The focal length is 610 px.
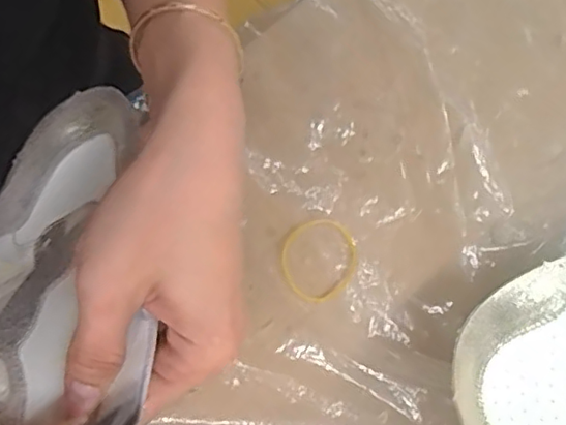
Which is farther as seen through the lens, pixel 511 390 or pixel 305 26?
pixel 305 26

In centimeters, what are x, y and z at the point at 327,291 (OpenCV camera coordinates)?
(2.5, 4.5, 34.1)

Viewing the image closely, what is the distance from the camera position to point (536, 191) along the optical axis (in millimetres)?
351

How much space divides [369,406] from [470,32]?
23.8cm

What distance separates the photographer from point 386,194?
359 mm

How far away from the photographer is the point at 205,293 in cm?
21.8

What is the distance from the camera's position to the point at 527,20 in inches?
14.99

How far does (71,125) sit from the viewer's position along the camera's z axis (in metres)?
0.337

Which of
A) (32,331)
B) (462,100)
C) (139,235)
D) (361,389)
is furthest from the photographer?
(462,100)

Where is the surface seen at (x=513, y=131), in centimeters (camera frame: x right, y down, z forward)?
(14.1, -4.9, 36.4)

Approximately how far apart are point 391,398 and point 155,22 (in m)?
0.220

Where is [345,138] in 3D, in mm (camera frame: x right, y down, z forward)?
(38, -45, 370)

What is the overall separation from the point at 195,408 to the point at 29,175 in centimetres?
15.8

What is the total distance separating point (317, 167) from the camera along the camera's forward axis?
367 mm

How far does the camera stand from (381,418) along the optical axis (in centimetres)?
31.5

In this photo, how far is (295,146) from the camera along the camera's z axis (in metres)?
0.372

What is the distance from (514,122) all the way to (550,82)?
0.118 feet

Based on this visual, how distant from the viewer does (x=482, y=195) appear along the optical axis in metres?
0.351

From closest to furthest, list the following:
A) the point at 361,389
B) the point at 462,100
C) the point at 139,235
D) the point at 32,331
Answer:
the point at 139,235
the point at 32,331
the point at 361,389
the point at 462,100

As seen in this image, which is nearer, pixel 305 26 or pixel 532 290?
pixel 532 290

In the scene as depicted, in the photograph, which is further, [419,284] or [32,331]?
[419,284]

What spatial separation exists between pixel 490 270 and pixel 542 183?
65mm

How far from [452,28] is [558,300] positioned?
18.8 centimetres
